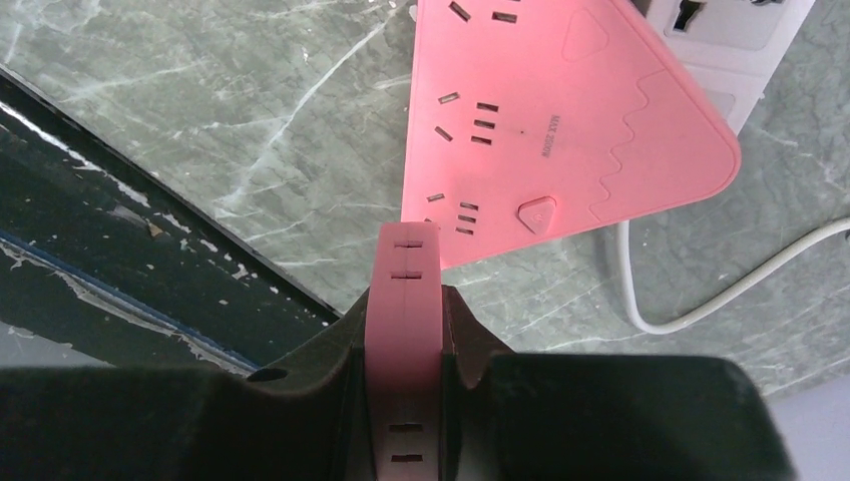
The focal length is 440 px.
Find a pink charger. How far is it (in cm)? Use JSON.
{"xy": [570, 137], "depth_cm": 15.2}
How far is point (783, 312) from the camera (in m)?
0.336
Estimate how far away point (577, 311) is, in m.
0.297
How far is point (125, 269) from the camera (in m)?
0.221
